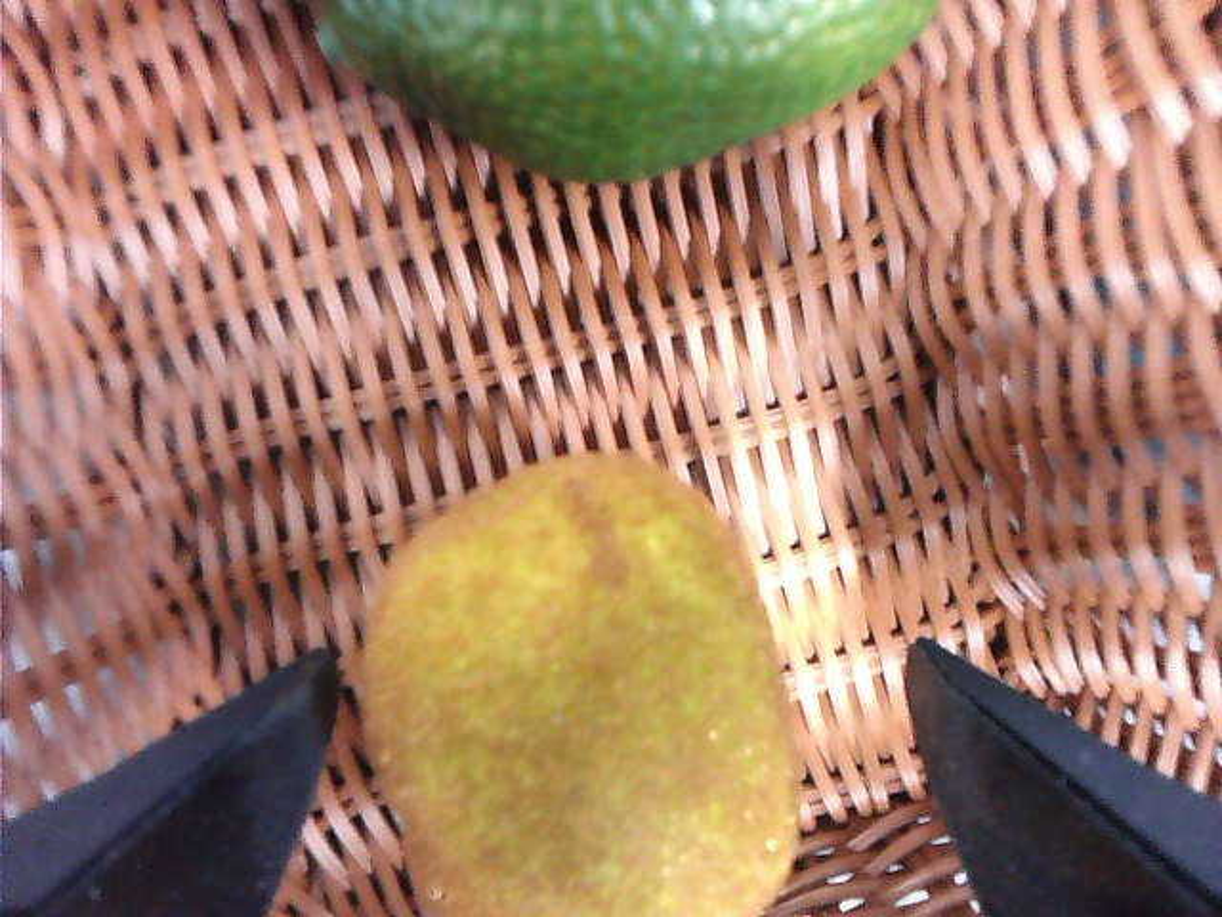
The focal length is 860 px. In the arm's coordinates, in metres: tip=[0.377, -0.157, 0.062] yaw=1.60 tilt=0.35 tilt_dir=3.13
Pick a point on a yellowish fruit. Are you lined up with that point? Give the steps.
Yellowish fruit: at (583, 690)
Going straight down, the gripper lands at: (632, 668)
Offset right in the image ≈ -0.006 m
Offset up in the image ≈ 0.003 m
Image right, in the arm's axes = (cos(yaw), sin(yaw)) = (cos(1.60), sin(1.60)) = (-0.029, 1.000)
Image up, in the arm's axes = (-sin(yaw), cos(yaw)) = (-1.000, -0.029)
Move = offset right × image right + offset up × image up = -0.006 × (-0.029, 1.000) + 0.003 × (-1.000, -0.029) = (-0.003, -0.006) m
Target = tip + move = (0.377, -0.157) + (-0.003, -0.006) = (0.374, -0.163) m
Length of the move = √((-0.003)² + (-0.006)²) = 0.007 m
Lined up (within 0.02 m)? 0.007 < 0.02, so yes
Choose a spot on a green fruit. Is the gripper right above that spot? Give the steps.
Green fruit: at (621, 65)
Going straight down, the gripper lands at: (632, 668)
Offset right in the image ≈ -0.001 m
Offset up in the image ≈ 0.076 m
Image right, in the arm's axes = (cos(yaw), sin(yaw)) = (cos(1.60), sin(1.60)) = (-0.029, 1.000)
Image up, in the arm's axes = (-sin(yaw), cos(yaw)) = (-1.000, -0.029)
Move = offset right × image right + offset up × image up = -0.001 × (-0.029, 1.000) + 0.076 × (-1.000, -0.029) = (-0.076, -0.003) m
Target = tip + move = (0.377, -0.157) + (-0.076, -0.003) = (0.301, -0.160) m
Length of the move = √((-0.076)² + (-0.003)²) = 0.076 m
Lined up (within 0.02 m)? 0.076 ≥ 0.02, so no
